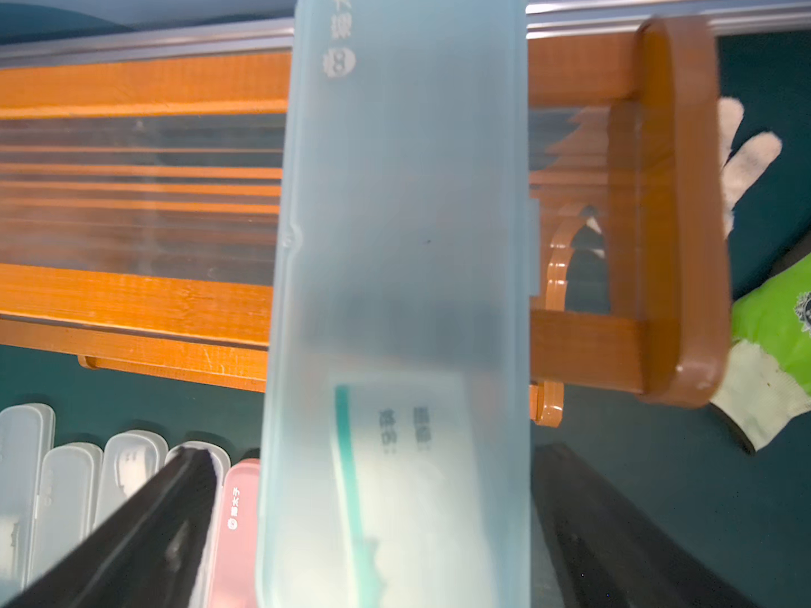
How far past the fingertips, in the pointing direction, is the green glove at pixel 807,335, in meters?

Around 0.200 m

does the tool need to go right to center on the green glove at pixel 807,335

Yes

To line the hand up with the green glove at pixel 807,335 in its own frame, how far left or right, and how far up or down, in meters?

Right 0.366 m / down 0.099 m

